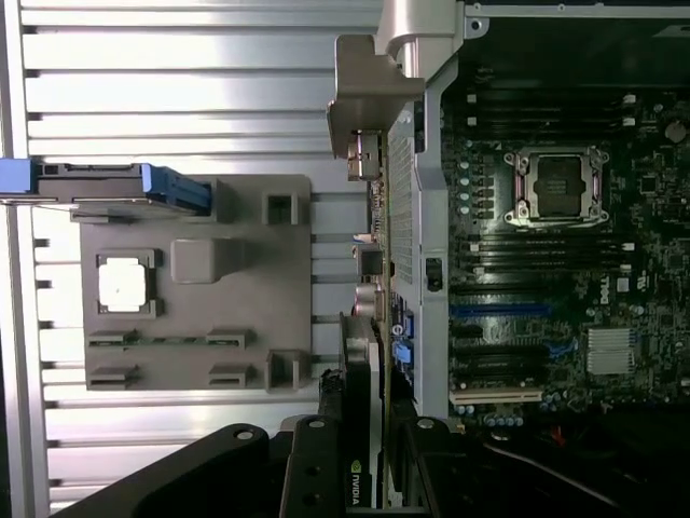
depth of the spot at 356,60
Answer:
About 11.9 centimetres
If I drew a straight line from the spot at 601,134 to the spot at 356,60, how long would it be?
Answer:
About 37.4 centimetres
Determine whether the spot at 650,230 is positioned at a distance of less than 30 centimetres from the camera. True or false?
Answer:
False
